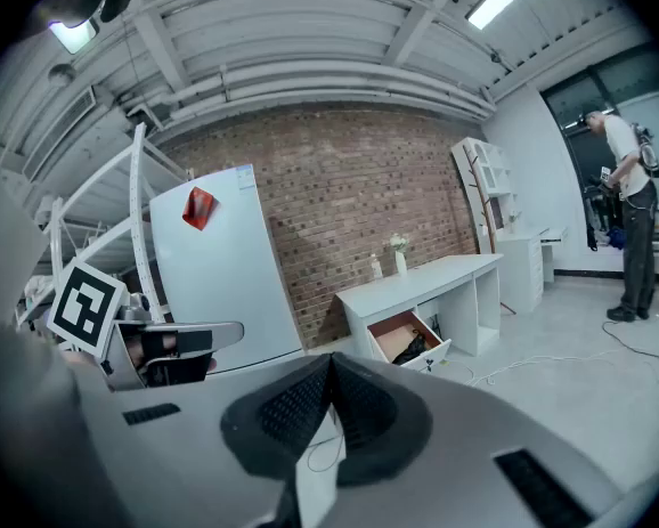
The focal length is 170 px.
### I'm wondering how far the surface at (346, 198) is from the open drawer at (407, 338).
~1.09 m

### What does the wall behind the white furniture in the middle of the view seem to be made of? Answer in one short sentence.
It seems to be made of brick.

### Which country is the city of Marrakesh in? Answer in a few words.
Morocco

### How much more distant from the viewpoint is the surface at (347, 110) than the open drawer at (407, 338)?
~0.49 m

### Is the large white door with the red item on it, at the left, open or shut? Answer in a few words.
It looks shut

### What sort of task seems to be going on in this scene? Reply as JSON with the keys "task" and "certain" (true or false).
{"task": "handling household items in a room with a hand-held or robot gripper", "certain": false}

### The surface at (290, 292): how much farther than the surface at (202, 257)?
~0.66 m

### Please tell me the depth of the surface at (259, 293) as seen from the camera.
~0.65 m

